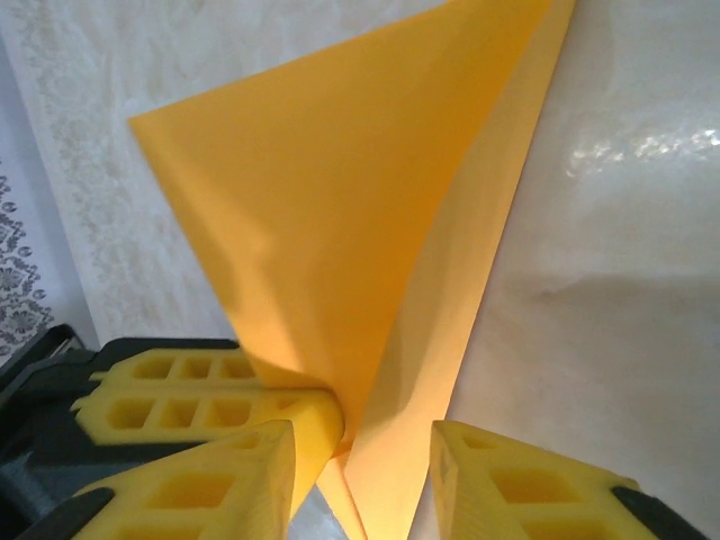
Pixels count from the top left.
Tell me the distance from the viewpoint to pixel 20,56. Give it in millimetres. 455 mm
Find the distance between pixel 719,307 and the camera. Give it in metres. 0.076 m
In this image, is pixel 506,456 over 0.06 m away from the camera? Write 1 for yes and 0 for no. 1
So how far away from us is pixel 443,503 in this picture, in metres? 0.081 m
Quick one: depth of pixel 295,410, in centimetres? 10.8 cm
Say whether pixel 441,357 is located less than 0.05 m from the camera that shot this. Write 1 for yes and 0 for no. 0
